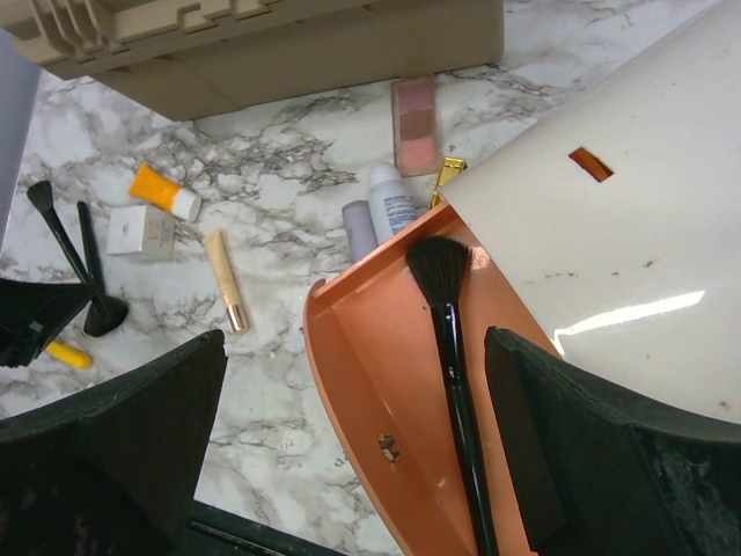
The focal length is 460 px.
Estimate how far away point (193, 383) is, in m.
0.12
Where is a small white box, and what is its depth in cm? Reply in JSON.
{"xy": [140, 231], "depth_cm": 51.8}
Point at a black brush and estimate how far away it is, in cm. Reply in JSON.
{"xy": [438, 261], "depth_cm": 25.1}
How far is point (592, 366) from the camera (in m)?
0.17
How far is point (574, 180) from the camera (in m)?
0.19
